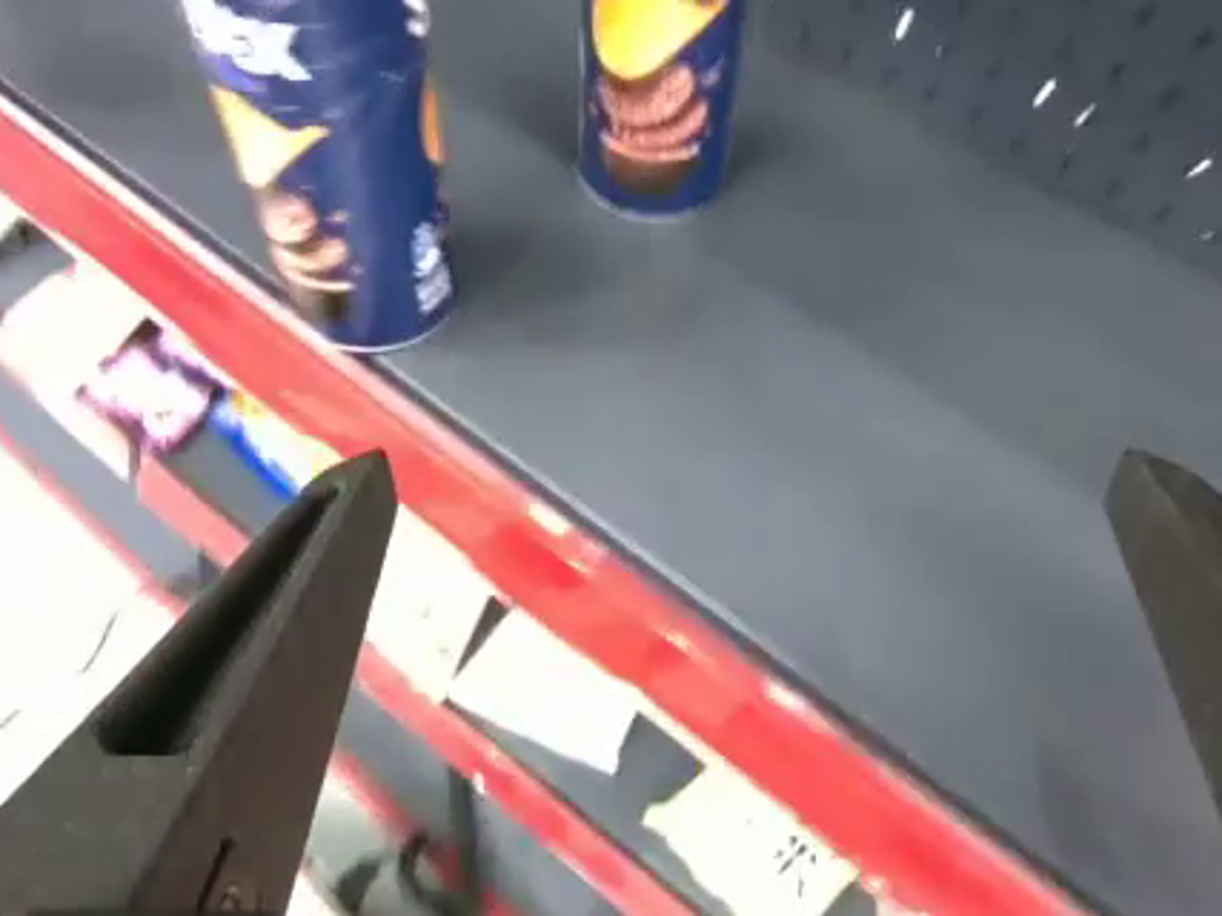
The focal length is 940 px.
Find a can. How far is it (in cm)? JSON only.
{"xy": [319, 75], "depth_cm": 25.9}
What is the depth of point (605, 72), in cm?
35.6
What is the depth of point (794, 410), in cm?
36.2
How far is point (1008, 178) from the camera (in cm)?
45.7
